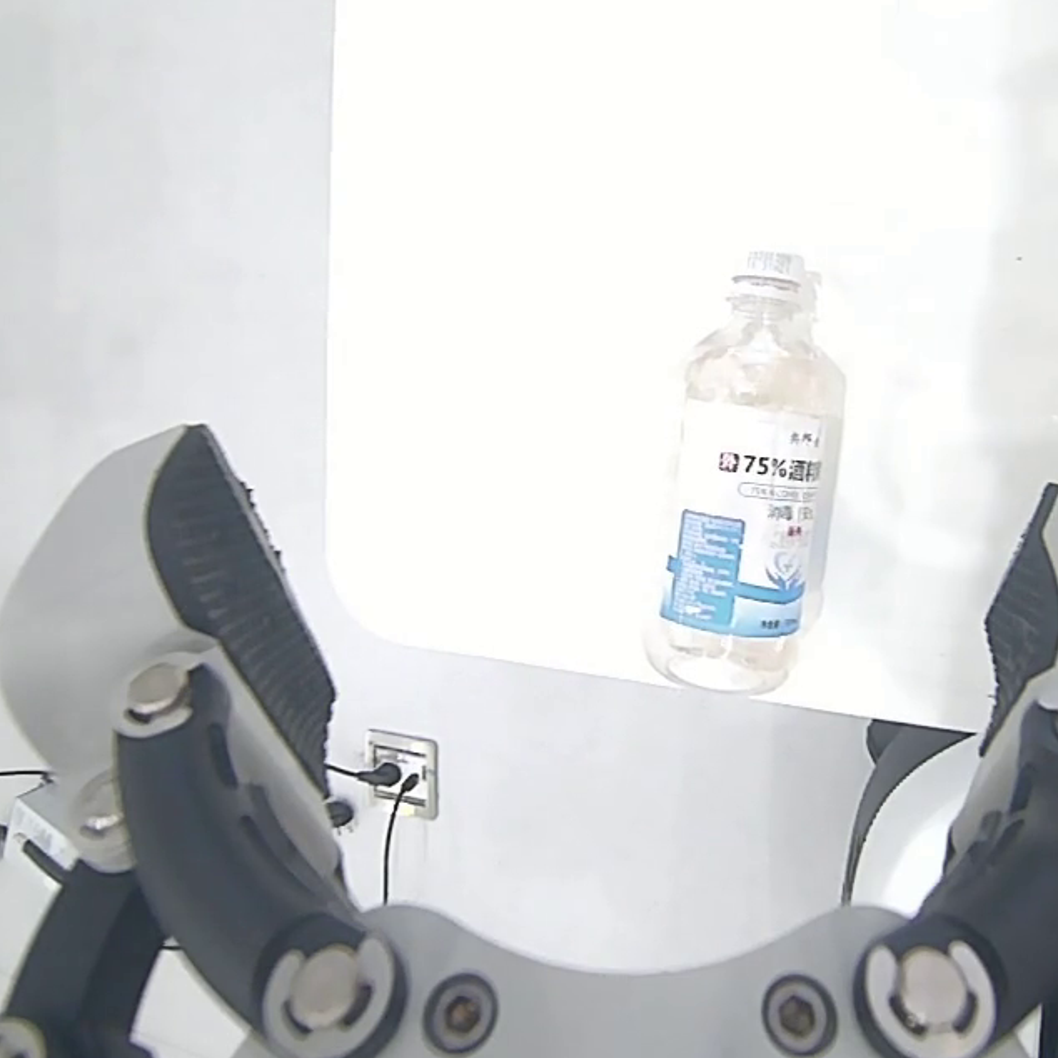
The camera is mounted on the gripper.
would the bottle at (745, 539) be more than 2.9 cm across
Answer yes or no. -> Yes.
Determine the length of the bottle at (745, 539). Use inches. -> 7.0 in.
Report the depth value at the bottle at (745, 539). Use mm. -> 313 mm.
